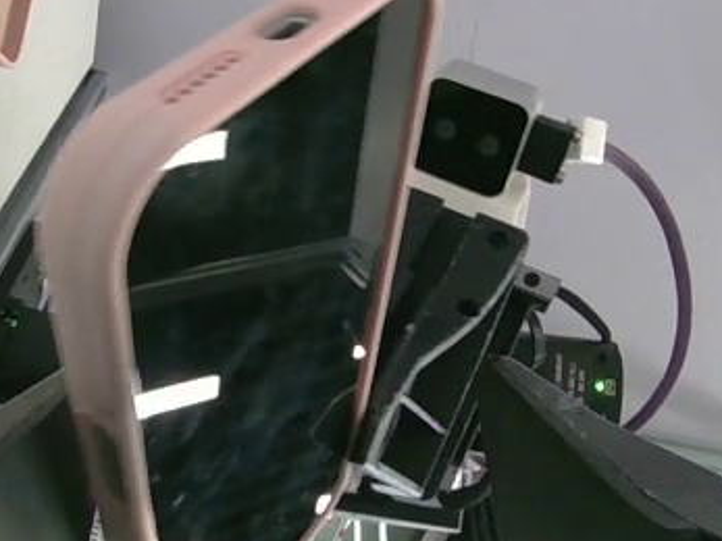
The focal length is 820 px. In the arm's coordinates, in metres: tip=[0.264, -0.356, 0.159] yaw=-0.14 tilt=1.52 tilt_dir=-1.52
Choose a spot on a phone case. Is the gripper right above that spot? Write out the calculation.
Phone case: at (80, 390)
Going straight down, the gripper lands at: (293, 368)
Gap right in the image ≈ 0.027 m, ignoring height (the point only appears left of the landing spot because of the viewpoint)
Gap up in the image ≈ 0.037 m, ignoring height (the point only appears below the landing spot because of the viewpoint)
Image right, in the arm's axes = (cos(yaw), sin(yaw)) = (cos(-0.14), sin(-0.14)) = (0.990, -0.140)
Image up, in the arm's axes = (-sin(yaw), cos(yaw)) = (0.140, 0.990)
Move = gap right × image right + gap up × image up = 0.027 × (0.990, -0.140) + 0.037 × (0.140, 0.990) = (0.032, 0.033) m
Target = tip + move = (0.264, -0.356) + (0.032, 0.033) = (0.296, -0.323) m
Distance to move = √(0.032² + 0.033²) = 0.046 m
Lined up (within 0.02 m)? 0.046 ≥ 0.02, so no
